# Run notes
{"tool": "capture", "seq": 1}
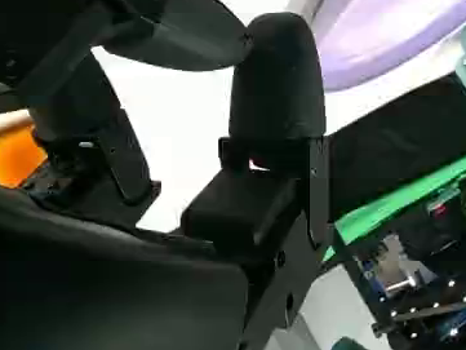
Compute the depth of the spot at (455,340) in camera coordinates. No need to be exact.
around 4.89 m
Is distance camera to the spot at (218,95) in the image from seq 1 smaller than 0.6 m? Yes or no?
yes
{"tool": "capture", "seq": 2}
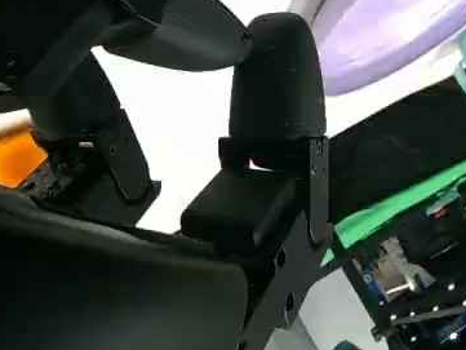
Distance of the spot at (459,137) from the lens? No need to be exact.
around 0.95 m
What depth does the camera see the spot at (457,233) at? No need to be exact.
around 3.16 m
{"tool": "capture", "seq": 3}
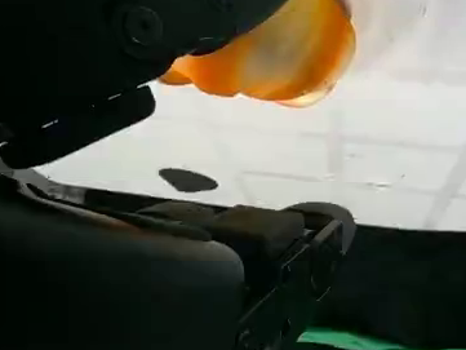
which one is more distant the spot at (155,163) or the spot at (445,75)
the spot at (155,163)
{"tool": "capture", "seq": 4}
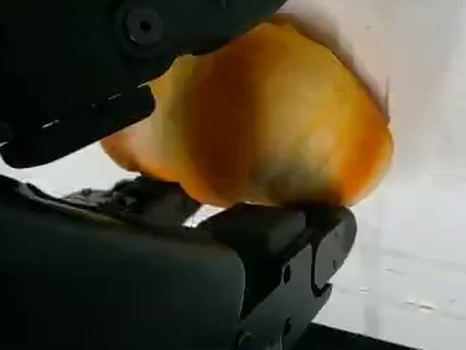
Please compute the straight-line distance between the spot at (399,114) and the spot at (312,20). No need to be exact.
around 0.05 m
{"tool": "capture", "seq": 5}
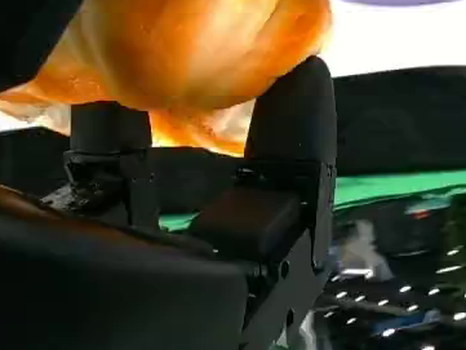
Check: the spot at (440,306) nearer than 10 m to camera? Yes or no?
yes
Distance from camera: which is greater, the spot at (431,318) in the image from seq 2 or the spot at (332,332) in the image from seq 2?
the spot at (431,318) in the image from seq 2
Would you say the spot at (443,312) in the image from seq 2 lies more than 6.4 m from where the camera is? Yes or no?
no
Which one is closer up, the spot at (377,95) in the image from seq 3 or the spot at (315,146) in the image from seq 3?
the spot at (377,95) in the image from seq 3
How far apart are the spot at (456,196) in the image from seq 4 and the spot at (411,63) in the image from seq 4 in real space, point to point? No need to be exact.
around 0.08 m
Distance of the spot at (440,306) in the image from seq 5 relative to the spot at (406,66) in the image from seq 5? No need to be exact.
around 4.59 m
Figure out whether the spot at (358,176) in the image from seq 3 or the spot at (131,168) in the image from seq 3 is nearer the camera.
the spot at (358,176) in the image from seq 3
